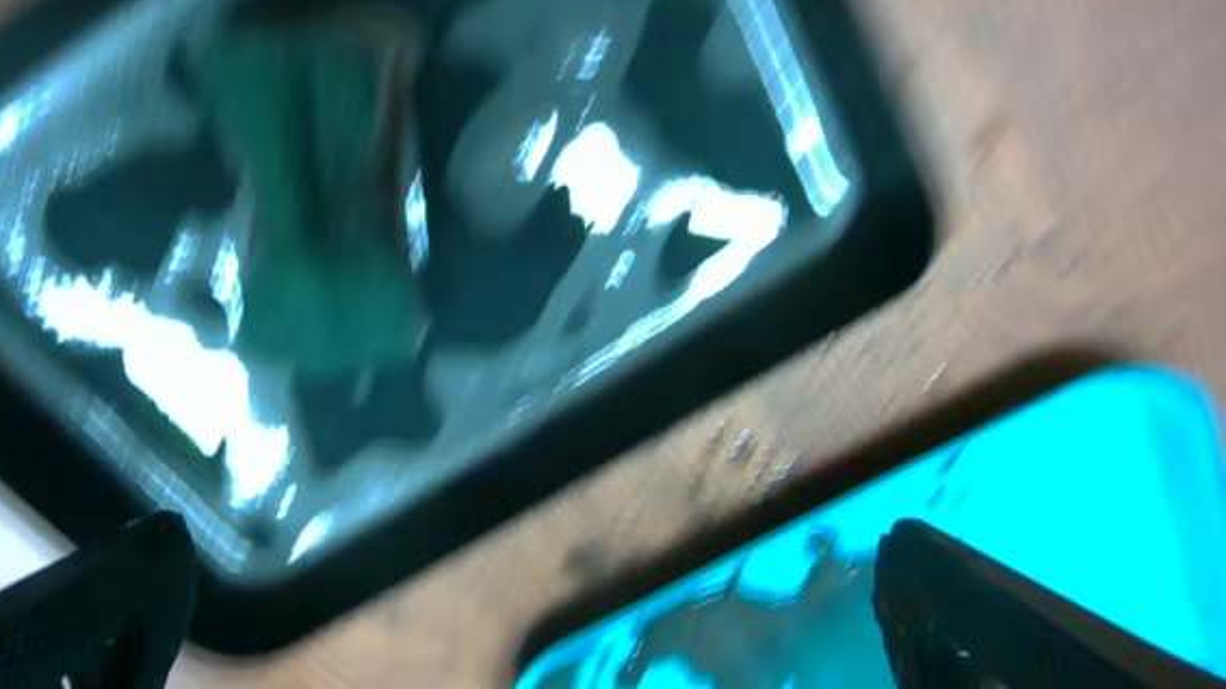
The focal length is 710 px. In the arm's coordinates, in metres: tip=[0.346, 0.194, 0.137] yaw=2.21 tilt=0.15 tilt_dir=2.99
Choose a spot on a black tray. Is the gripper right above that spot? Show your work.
Black tray: at (410, 462)
Going straight down, the gripper lands at: (487, 256)
Gap right in the picture: about -0.028 m
Gap up in the picture: about -0.076 m
Picture right, in the arm's axes = (cos(yaw), sin(yaw)) = (cos(2.21), sin(2.21)) = (-0.597, 0.803)
Picture up, in the arm's axes = (-sin(yaw), cos(yaw)) = (-0.803, -0.597)
Move = gap right * picture right + gap up * picture up = -0.028 * (-0.597, 0.803) + (-0.076) * (-0.803, -0.597) = (0.078, 0.023) m
Target = tip + move = (0.346, 0.194) + (0.078, 0.023) = (0.424, 0.217) m
Length of the move = sqrt(0.078^2 + 0.023^2) = 0.081 m
Lined up (within 0.02 m)? 0.081 >= 0.02, so no
